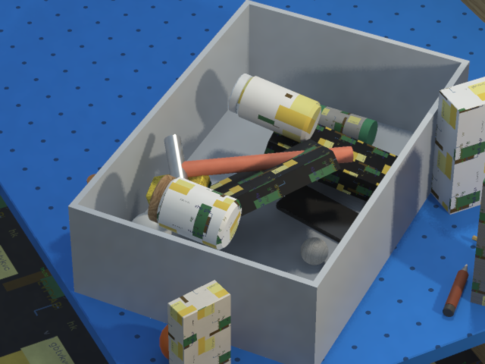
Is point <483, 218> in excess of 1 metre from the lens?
Yes.

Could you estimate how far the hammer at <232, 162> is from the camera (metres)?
2.95 metres.

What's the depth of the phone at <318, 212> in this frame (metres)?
3.05 metres.

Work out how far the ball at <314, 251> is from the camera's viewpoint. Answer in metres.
2.94 metres.

